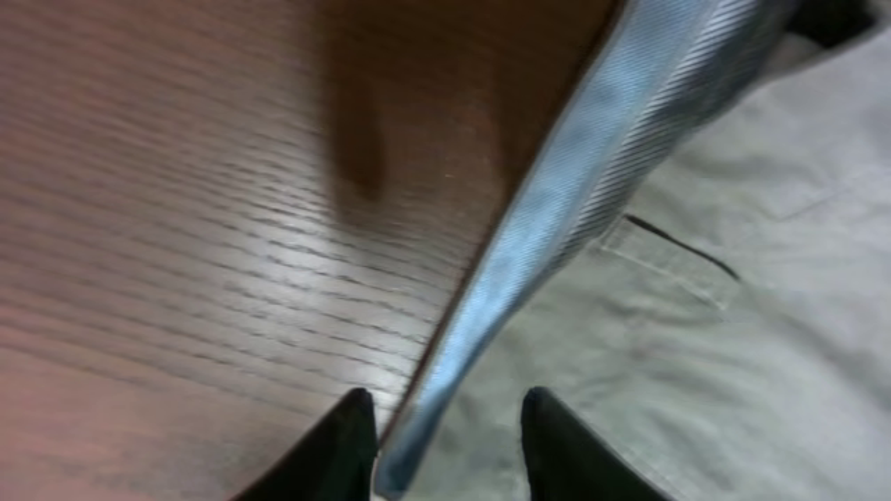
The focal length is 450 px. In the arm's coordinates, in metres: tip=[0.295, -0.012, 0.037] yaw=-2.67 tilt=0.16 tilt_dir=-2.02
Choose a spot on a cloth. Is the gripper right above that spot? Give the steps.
Cloth: at (710, 348)
Spot straight below the gripper: (426, 303)
Gap right in the image ≈ 0.103 m
Gap up in the image ≈ -0.023 m
Image right, in the arm's axes = (cos(yaw), sin(yaw)) = (cos(-2.67), sin(-2.67)) = (-0.891, -0.454)
Image up, in the arm's axes = (-sin(yaw), cos(yaw)) = (0.454, -0.891)
Move = gap right × image right + gap up × image up = 0.103 × (-0.891, -0.454) + (-0.023) × (0.454, -0.891) = (-0.102, -0.026) m
Target = tip + move = (0.295, -0.012) + (-0.102, -0.026) = (0.193, -0.038) m
Length of the move = √((-0.102)² + (-0.026)²) = 0.105 m
Lined up (within 0.02 m)? 0.105 ≥ 0.02, so no
